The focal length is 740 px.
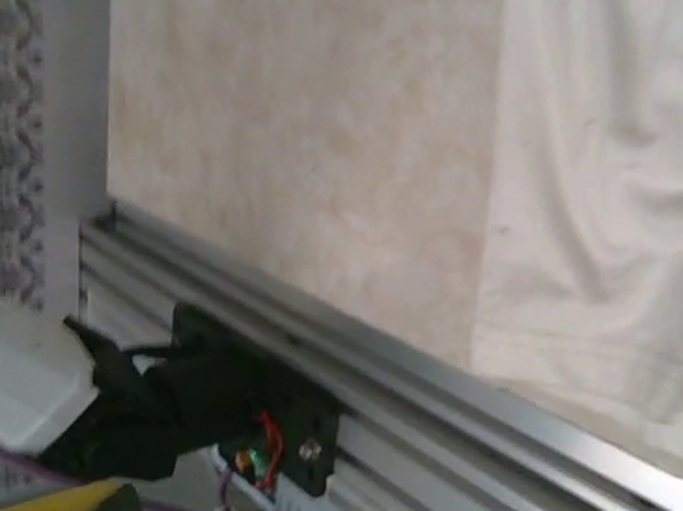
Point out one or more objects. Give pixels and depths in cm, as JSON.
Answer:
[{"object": "rail", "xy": [566, 439], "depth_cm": 32.2}]

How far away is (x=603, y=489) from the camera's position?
311 millimetres

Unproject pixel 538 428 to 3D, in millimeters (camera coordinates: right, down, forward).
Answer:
(91, 80, 333)

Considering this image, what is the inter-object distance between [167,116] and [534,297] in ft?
1.196

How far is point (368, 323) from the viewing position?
0.423m

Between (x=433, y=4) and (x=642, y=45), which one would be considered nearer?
(x=642, y=45)

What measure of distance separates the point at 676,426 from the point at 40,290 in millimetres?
634

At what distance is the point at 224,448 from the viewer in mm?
564

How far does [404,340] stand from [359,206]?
0.262ft

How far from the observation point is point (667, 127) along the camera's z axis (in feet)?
0.882

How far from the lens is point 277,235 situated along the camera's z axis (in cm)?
48.4

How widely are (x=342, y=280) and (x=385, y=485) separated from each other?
122mm

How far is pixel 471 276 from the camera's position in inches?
14.02

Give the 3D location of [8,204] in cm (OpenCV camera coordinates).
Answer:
(-30.6, -4.8, 70.8)

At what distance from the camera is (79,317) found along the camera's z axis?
782 millimetres

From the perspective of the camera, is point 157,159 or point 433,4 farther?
point 157,159

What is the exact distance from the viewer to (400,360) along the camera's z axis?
0.406 metres

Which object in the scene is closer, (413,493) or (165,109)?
(413,493)
